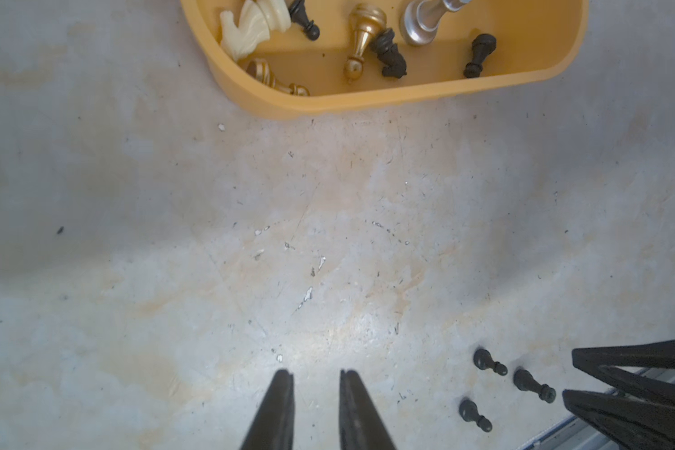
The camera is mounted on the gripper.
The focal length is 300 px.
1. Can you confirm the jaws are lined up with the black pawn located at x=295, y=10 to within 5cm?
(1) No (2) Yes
(1) No
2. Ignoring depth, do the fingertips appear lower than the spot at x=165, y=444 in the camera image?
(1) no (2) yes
(1) no
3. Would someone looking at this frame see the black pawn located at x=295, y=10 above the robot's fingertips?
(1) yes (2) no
(1) yes
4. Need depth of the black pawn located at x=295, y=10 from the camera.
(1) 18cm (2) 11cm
(1) 18cm
